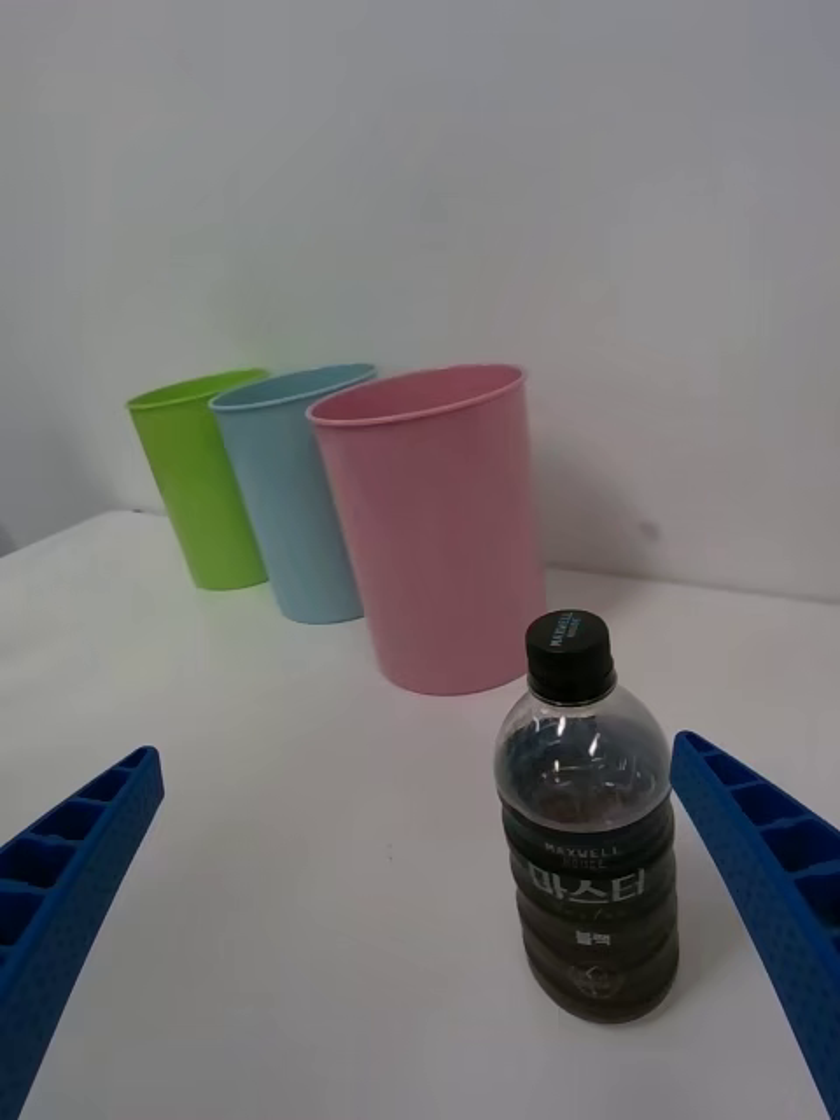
To reach the pink bin at 440,525, the bottle at 587,840 would have to move horizontally in the image, toward the left.
In this shot, the vertical image direction of the pink bin at 440,525 with respect to the bottle at 587,840 is up.
Pushing the bottle at 587,840 to the pink bin at 440,525 moves it, in depth from the camera, farther
